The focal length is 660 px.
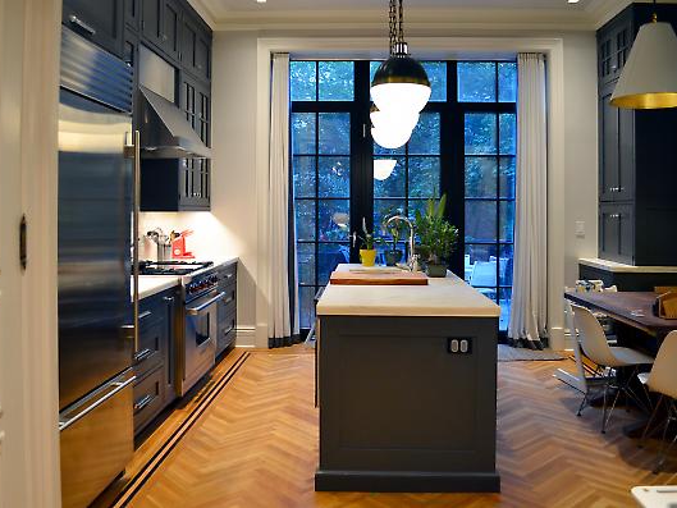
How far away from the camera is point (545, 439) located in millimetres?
3935

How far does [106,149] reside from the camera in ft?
9.27

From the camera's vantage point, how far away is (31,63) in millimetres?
1834

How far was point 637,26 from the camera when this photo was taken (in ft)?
18.6

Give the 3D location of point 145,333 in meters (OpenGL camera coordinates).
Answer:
(-1.09, -0.45, -3.70)

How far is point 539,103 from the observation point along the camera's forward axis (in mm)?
6467

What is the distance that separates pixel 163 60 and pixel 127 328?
2590 mm

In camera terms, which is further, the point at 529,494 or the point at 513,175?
the point at 513,175

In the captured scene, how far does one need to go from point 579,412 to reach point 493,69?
378cm

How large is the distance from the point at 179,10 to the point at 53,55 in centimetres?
373

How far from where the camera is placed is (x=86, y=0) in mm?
3023

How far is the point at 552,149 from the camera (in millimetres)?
6435

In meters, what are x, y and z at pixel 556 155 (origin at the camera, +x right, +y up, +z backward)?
(2.10, 0.95, -6.42)

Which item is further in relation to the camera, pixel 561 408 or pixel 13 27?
pixel 561 408

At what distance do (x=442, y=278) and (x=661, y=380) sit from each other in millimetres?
1517

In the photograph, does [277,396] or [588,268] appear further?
[588,268]

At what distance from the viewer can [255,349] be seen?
21.2 ft

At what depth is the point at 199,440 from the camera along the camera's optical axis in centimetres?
385

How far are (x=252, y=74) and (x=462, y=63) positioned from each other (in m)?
2.15

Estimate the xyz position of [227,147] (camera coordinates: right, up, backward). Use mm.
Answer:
(-1102, 1051, -6493)

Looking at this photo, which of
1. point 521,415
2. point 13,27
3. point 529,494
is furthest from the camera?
point 521,415

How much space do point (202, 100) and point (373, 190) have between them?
192 cm

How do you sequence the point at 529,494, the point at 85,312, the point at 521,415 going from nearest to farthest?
the point at 85,312 → the point at 529,494 → the point at 521,415
